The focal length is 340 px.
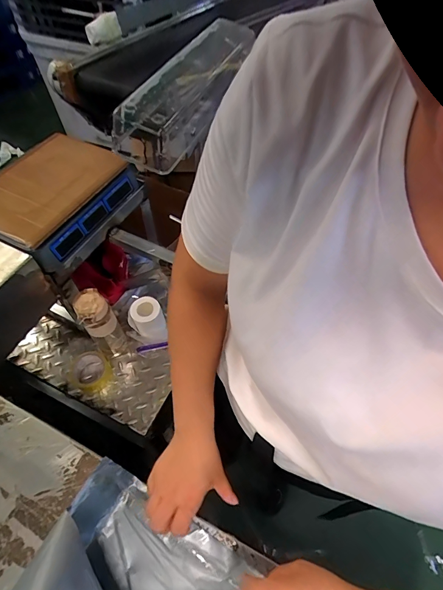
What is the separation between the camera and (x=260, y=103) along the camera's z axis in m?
0.207

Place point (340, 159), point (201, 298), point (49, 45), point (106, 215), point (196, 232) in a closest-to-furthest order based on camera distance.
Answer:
point (340, 159), point (196, 232), point (201, 298), point (106, 215), point (49, 45)

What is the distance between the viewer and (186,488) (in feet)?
1.392

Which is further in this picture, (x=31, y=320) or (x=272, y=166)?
(x=31, y=320)

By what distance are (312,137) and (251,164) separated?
0.135ft

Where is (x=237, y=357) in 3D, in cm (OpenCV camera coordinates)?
(2.0, 7.6, 41.2)

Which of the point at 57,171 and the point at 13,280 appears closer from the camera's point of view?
the point at 13,280

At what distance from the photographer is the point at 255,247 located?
26.1cm

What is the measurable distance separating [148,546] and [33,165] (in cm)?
78.5

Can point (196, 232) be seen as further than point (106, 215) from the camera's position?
No

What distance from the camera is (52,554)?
37.1cm

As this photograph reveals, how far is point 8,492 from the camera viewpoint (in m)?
0.483

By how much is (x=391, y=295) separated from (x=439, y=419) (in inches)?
3.19

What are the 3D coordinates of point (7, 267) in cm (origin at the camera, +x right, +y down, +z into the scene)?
(-39.0, -4.9, 61.6)

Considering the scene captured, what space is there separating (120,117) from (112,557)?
0.548m

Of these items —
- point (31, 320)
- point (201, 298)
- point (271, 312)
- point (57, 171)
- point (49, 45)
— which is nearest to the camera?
point (271, 312)

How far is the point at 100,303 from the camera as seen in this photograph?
29.39 inches

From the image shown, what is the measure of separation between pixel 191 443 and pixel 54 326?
0.669 meters

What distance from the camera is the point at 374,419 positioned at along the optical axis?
9.03 inches

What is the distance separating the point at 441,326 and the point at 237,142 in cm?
17.4

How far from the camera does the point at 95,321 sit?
744 mm

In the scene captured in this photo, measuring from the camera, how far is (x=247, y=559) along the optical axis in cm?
44.6

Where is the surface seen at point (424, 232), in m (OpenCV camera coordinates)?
(0.112, -0.034, 0.186)
